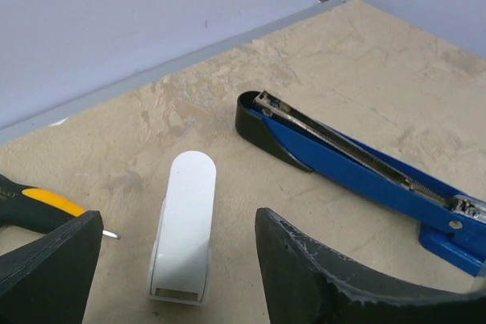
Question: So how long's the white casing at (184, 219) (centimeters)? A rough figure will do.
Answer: 7cm.

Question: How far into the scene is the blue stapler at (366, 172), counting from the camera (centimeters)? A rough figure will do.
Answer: 20cm.

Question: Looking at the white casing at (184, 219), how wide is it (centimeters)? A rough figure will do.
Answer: 2cm.

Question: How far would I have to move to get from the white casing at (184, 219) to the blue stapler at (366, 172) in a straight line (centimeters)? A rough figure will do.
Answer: 12cm.

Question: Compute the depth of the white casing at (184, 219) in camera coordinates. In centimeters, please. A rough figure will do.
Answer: 15cm.

